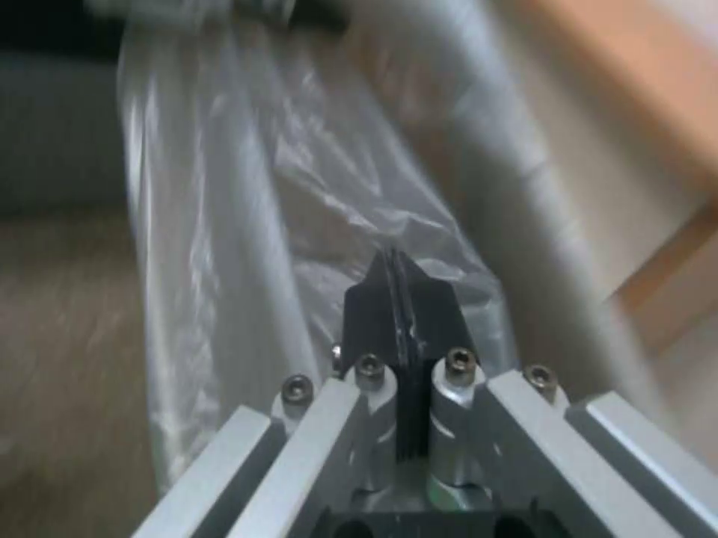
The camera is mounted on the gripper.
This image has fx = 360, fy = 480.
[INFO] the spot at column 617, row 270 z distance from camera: 257 mm
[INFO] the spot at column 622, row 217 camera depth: 253 mm
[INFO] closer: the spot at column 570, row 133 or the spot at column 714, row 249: The spot at column 714, row 249
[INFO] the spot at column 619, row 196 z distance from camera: 255 mm
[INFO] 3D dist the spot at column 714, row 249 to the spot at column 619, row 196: 57 mm
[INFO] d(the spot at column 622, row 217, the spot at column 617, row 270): 29 mm
